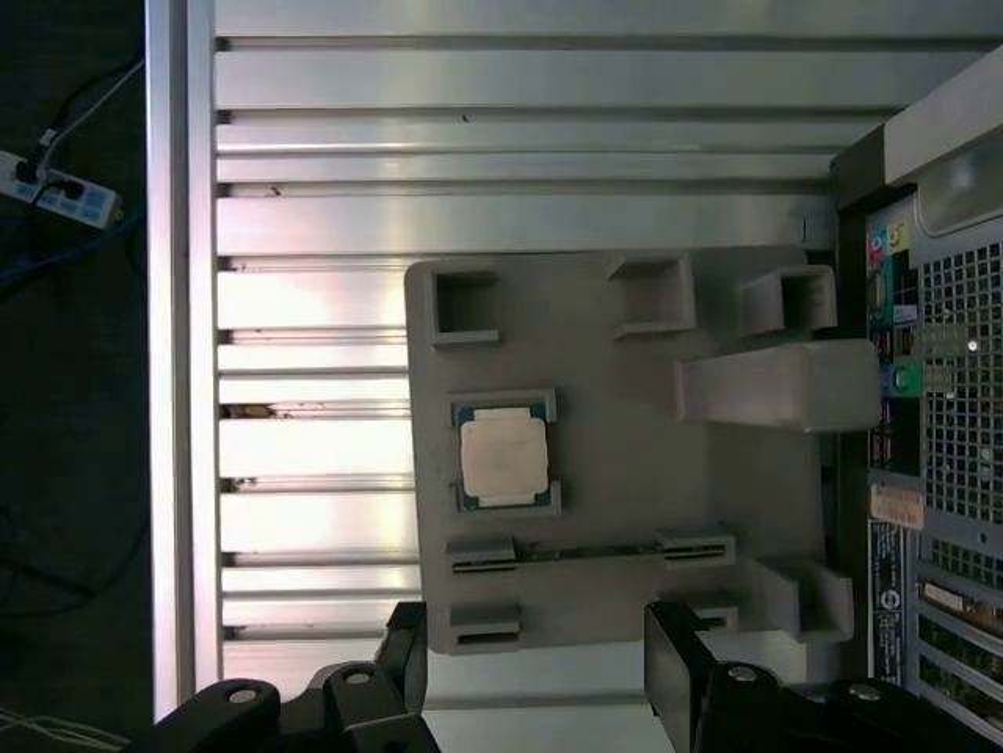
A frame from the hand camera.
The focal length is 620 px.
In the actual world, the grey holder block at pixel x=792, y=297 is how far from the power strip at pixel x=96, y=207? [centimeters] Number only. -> 123.9
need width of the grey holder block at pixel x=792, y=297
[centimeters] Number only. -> 4.5
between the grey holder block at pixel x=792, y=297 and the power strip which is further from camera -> power strip
